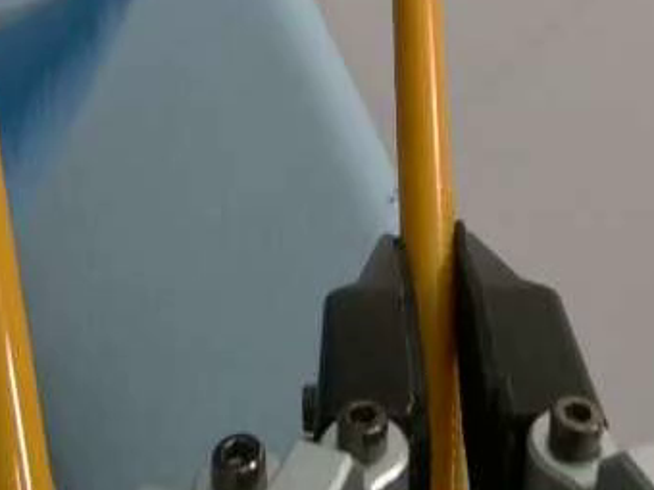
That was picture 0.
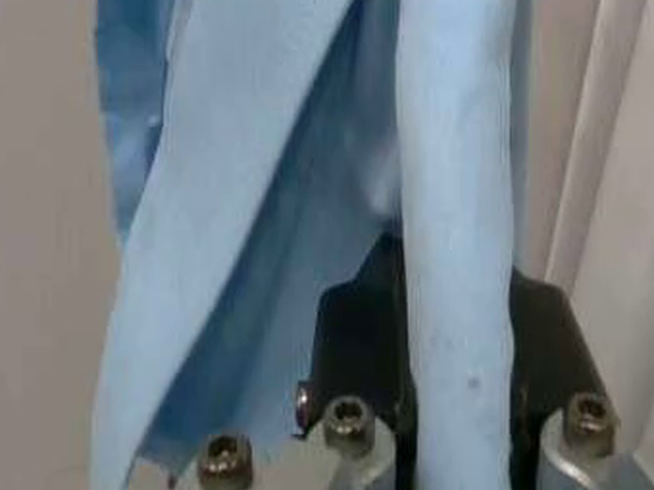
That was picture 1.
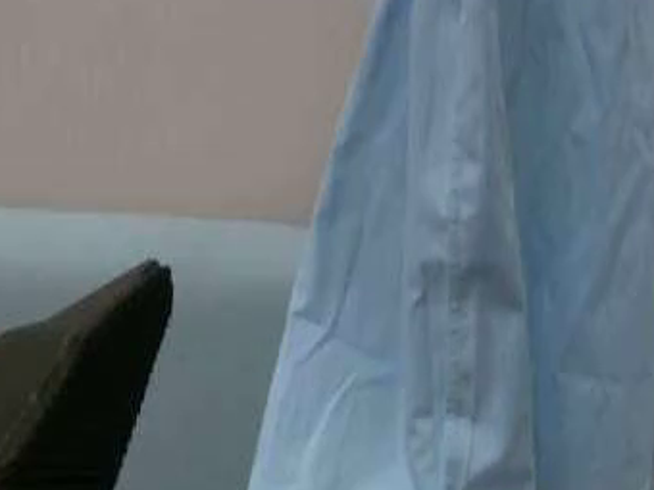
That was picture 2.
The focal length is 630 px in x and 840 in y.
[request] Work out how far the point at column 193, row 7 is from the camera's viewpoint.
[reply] About 0.696 meters.
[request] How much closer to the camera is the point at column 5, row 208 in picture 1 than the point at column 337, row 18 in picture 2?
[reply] 0.270 meters.
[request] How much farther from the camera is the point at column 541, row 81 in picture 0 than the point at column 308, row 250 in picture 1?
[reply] 0.494 meters.
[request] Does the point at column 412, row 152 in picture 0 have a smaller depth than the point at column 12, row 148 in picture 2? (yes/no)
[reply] Yes.
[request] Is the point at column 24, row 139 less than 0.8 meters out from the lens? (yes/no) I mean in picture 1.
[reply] Yes.
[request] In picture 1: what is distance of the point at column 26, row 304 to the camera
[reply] About 0.454 meters.
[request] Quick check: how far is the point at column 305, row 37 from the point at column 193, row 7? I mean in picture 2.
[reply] About 0.122 meters.
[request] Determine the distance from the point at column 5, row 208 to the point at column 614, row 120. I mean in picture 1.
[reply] About 0.506 meters.
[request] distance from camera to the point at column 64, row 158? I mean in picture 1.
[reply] About 0.442 meters.
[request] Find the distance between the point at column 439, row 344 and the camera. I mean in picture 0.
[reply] About 0.121 meters.
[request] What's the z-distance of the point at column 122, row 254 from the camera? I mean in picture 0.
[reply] About 0.642 meters.
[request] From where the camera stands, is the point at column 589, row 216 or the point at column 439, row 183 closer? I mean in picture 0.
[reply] The point at column 439, row 183.
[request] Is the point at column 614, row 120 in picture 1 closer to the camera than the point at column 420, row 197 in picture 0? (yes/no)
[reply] No.
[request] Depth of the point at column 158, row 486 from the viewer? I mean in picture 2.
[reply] About 0.647 meters.
